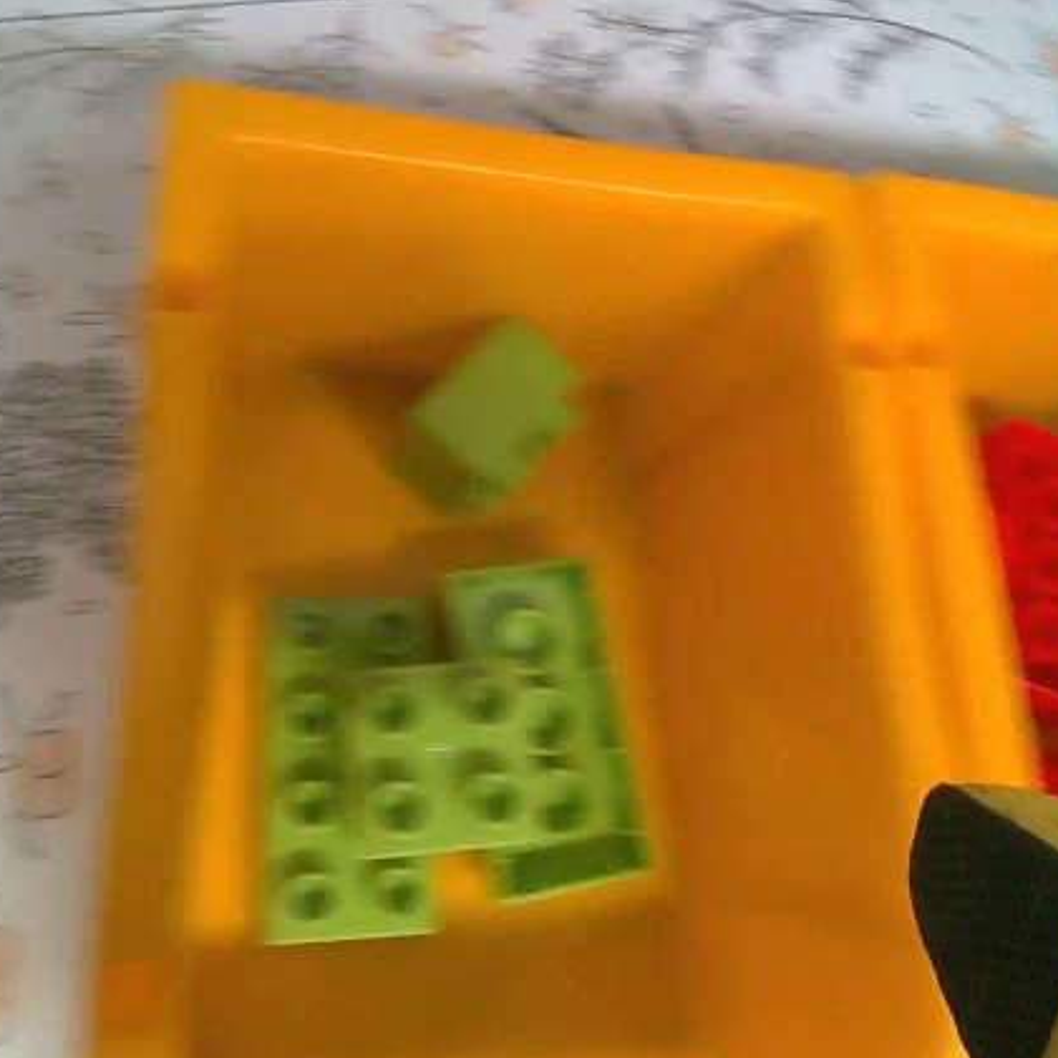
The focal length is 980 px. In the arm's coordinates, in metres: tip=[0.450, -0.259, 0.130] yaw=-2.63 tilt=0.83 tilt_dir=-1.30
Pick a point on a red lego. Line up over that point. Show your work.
Red lego: at (1056, 494)
Spot straight below the gripper: (305, 834)
Error right in the image ≈ 0.175 m
Error up in the image ≈ 0.073 m
Image right, in the arm's axes = (cos(yaw), sin(yaw)) = (cos(-2.63), sin(-2.63)) = (-0.872, -0.490)
Image up, in the arm's axes = (-sin(yaw), cos(yaw)) = (0.490, -0.872)
Move = error right × image right + error up × image up = 0.175 × (-0.872, -0.490) + 0.073 × (0.490, -0.872) = (-0.117, -0.149) m
Target = tip + move = (0.450, -0.259) + (-0.117, -0.149) = (0.333, -0.408) m
Distance to move = √((-0.117)² + (-0.149)²) = 0.189 m
Lined up before the move (within 0.02 m)? 0.189 ≥ 0.02, so no
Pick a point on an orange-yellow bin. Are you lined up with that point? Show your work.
Orange-yellow bin: at (336, 243)
Spot straight below the gripper: (305, 834)
Error right in the image ≈ -0.003 m
Error up in the image ≈ 0.096 m
Image right, in the arm's axes = (cos(yaw), sin(yaw)) = (cos(-2.63), sin(-2.63)) = (-0.872, -0.490)
Image up, in the arm's axes = (-sin(yaw), cos(yaw)) = (0.490, -0.872)
Move = error right × image right + error up × image up = -0.003 × (-0.872, -0.490) + 0.096 × (0.490, -0.872) = (0.050, -0.082) m
Target = tip + move = (0.450, -0.259) + (0.050, -0.082) = (0.500, -0.341) m
Distance to move = √(0.050² + (-0.082)²) = 0.096 m
Lined up (within 0.02 m)? 0.096 ≥ 0.02, so no
